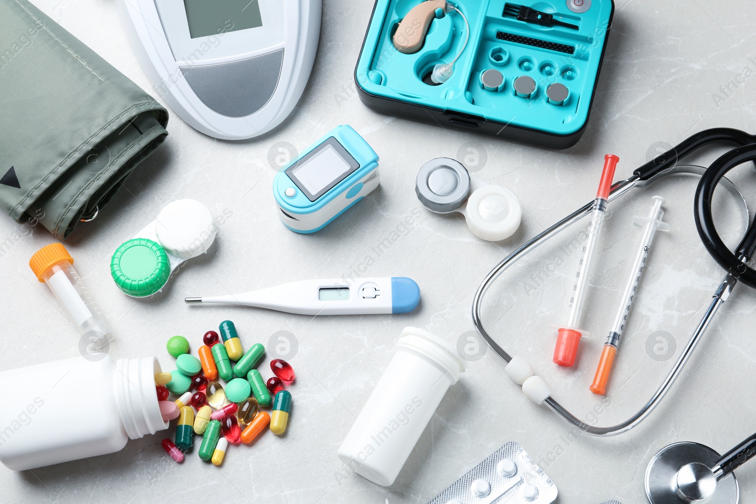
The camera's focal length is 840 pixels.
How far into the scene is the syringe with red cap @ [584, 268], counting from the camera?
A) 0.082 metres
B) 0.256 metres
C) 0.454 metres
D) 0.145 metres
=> C
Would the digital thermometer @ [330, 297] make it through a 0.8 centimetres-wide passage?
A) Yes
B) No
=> B
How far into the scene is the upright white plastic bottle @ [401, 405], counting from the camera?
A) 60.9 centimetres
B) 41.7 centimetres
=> B
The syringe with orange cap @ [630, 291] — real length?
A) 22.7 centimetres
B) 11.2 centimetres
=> B
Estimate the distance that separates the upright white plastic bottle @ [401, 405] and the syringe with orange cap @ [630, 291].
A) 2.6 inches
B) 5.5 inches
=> B
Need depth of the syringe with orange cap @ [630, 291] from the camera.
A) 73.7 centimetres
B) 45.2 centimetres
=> B
